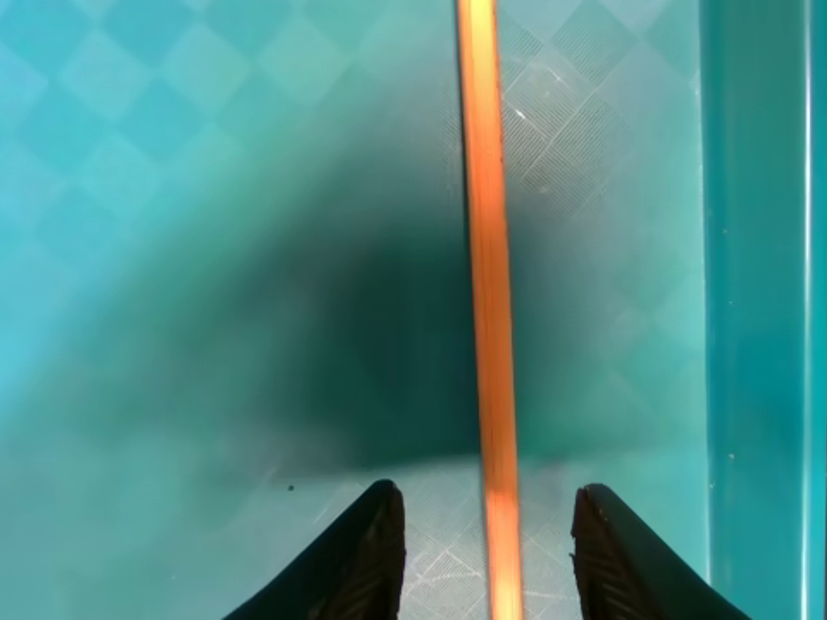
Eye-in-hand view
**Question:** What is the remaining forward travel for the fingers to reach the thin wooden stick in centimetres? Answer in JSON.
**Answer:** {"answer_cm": 3.2}

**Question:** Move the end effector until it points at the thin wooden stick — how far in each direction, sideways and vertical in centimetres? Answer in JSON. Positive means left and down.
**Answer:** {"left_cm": -0.1, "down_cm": -4.2}

